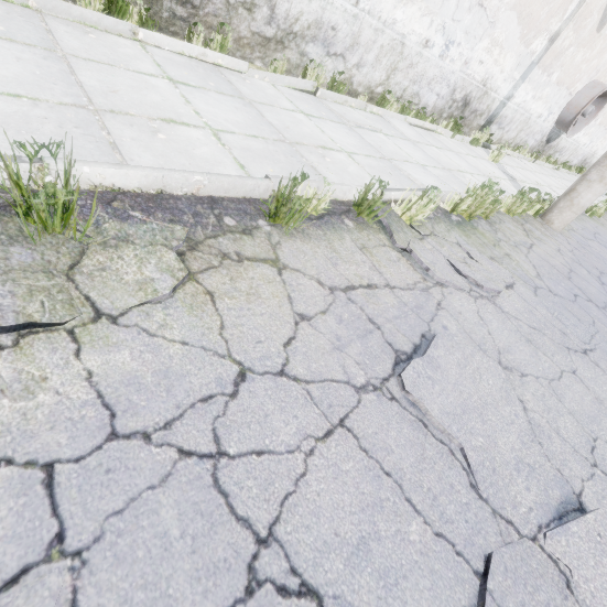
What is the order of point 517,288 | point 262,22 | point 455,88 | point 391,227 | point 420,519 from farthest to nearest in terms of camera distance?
point 455,88
point 262,22
point 517,288
point 391,227
point 420,519

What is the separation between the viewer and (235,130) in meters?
3.51

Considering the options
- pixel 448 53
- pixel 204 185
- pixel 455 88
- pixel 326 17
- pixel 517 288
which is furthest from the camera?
pixel 455 88

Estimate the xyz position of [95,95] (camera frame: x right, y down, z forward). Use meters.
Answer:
(-1.70, -1.70, 2.76)

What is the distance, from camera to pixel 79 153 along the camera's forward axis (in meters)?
2.18

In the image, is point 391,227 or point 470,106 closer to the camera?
point 391,227

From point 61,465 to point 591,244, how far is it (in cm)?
977

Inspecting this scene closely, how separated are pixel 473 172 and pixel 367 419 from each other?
748 cm

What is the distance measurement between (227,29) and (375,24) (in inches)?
124

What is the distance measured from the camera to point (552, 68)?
37.1ft

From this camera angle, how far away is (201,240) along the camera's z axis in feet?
7.01

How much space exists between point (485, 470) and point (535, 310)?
8.18 ft

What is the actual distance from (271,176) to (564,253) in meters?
5.67

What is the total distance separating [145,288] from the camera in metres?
1.68

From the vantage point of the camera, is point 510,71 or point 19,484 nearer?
point 19,484

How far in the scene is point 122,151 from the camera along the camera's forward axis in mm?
2405

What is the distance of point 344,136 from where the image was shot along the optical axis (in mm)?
5119

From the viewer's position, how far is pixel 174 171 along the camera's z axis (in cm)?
226

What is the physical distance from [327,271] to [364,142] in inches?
146

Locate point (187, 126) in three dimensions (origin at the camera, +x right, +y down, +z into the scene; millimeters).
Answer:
(-1054, -1621, 3108)

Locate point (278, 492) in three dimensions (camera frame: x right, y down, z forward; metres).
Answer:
(-0.10, 0.71, 1.37)

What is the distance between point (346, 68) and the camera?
685cm

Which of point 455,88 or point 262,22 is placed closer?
point 262,22
